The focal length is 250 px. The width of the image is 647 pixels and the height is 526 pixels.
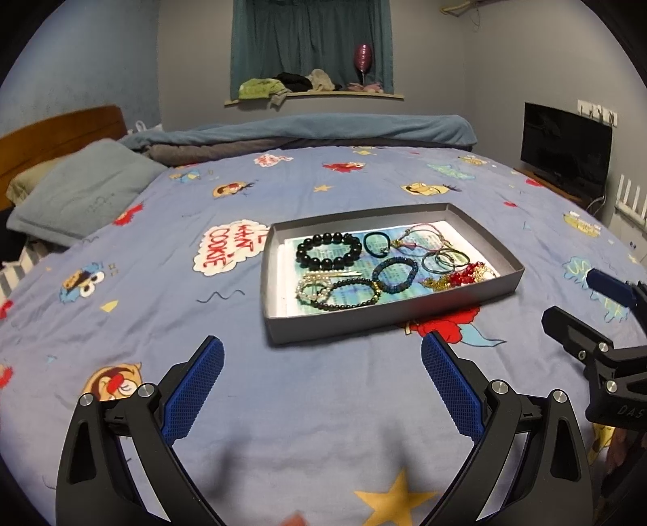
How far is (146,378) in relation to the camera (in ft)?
0.585

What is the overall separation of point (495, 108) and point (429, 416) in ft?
7.481

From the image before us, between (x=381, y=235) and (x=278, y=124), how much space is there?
2.991 ft

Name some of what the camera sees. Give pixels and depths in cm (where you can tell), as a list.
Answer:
- shallow grey cardboard tray (364,324): 22.0 cm
- folded blue blanket (324,130): 101.5 cm
- grey pillow (81,190)
- blue cartoon-print sheet (162,308): 25.6 cm
- dark hair tie (376,245)
- gold chain (438,285)

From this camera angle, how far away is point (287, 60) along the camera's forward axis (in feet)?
6.409

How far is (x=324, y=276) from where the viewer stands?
29.6cm

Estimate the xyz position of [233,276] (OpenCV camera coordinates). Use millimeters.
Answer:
(-114, 12, 304)

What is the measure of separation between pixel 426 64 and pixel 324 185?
2.234 metres

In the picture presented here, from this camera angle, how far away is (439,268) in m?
0.293

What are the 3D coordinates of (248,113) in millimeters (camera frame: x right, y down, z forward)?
(-657, -1357, 1833)

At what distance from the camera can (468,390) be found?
0.062m

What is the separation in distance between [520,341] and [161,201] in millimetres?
793

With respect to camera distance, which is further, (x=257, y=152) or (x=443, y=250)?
(x=257, y=152)

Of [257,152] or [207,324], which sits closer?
[207,324]

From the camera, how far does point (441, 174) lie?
63.9 cm

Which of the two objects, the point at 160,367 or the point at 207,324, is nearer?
the point at 160,367

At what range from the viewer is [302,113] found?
1.913 metres

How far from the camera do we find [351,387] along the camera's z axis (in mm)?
179
